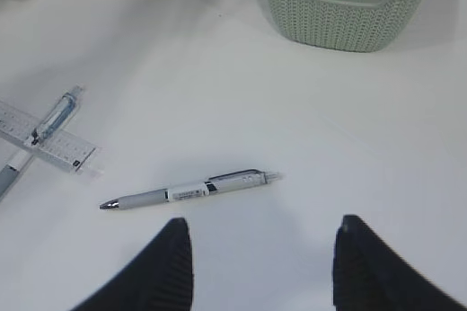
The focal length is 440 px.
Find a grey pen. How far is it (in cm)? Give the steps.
Pixel: (250, 178)
Edge pixels: (101, 208), (276, 173)
Size in the image = sqrt((276 - 101)^2 + (208 - 173)^2) = 178 px
Physical size: about 14.8 cm
Distance = focal length * physical size / size in the image = 440 * 14.8 / 178 = 36.6 cm
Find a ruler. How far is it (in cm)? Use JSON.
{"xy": [64, 149], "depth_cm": 39.4}
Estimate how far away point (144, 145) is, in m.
0.399
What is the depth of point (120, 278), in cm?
8.6
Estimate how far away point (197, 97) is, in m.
0.423
